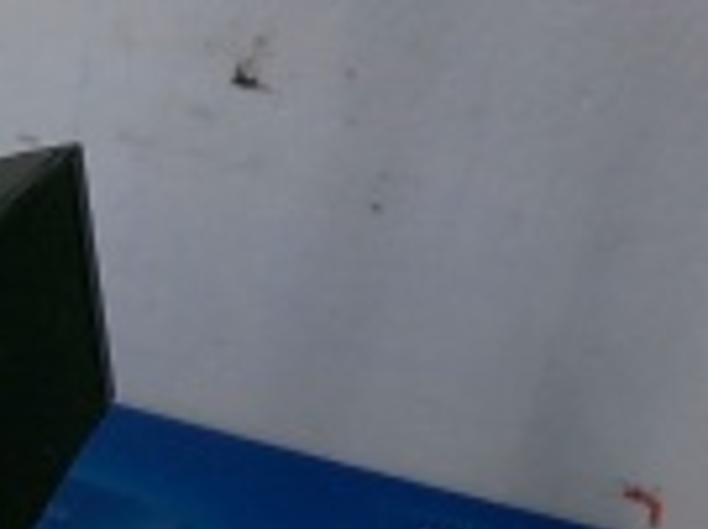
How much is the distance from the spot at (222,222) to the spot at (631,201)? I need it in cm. Approximately 9.7 cm.
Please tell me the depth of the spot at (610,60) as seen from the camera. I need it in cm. Around 24.5 cm.
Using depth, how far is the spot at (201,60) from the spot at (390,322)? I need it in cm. I get 7.6 cm.
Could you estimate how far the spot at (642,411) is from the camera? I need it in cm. Estimated at 25.8 cm.
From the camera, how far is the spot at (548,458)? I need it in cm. 26.6 cm or so.
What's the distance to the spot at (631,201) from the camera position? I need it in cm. Maybe 25.0 cm.
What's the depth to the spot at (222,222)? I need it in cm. About 27.7 cm from the camera.
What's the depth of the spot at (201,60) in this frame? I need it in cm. Roughly 27.1 cm.
